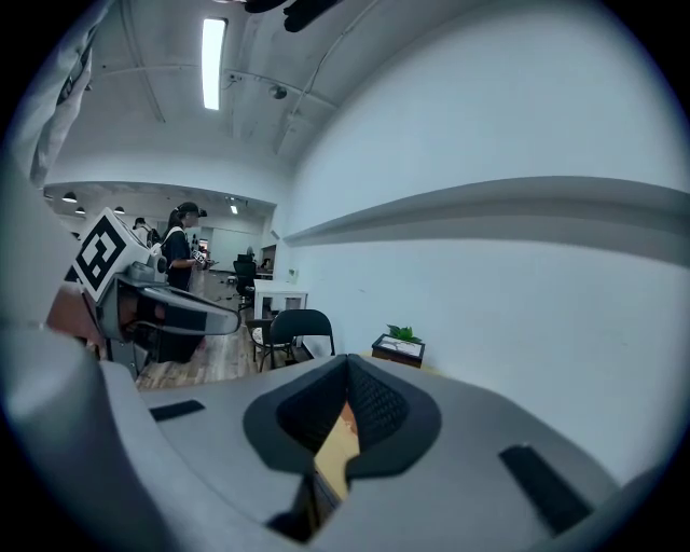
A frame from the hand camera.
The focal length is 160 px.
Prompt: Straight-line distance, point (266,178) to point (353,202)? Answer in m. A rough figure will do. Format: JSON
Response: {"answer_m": 2.7}

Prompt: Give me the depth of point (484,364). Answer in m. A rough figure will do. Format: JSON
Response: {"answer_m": 0.5}

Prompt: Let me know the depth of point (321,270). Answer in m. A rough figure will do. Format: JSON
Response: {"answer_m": 1.7}

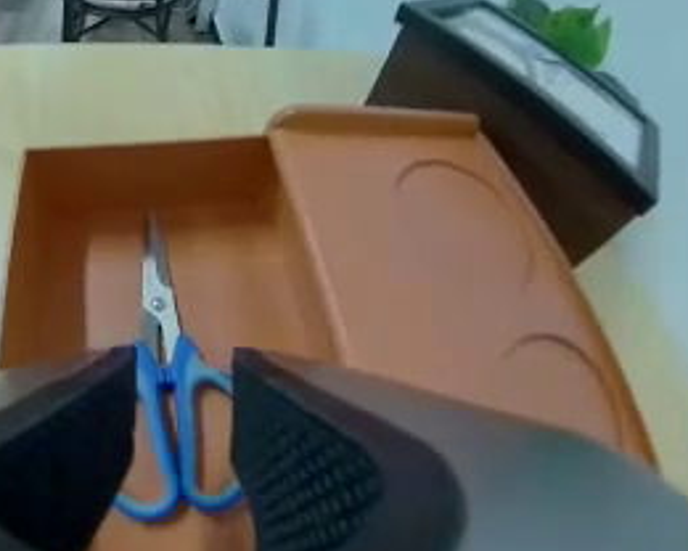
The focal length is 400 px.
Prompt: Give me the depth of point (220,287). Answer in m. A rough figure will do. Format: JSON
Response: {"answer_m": 0.2}

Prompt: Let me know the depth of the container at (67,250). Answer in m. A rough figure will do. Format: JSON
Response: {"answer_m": 0.2}

